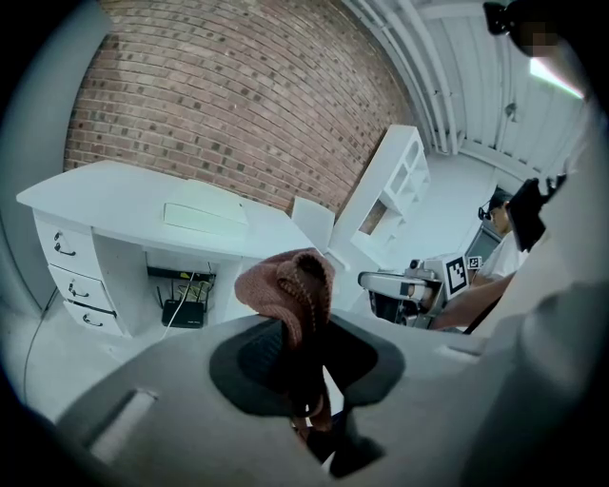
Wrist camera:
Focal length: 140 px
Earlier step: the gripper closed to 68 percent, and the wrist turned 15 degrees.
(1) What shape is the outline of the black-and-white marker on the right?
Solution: The marker has a square outline.
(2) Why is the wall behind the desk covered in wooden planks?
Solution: It isn't; that wall is brick.
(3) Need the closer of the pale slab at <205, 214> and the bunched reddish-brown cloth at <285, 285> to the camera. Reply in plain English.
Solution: I'd say the bunched reddish-brown cloth.
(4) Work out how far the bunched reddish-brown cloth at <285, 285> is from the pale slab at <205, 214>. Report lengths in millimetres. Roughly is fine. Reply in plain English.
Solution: ~381 mm
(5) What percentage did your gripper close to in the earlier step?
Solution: 68 percent
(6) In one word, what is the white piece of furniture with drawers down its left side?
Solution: Desk
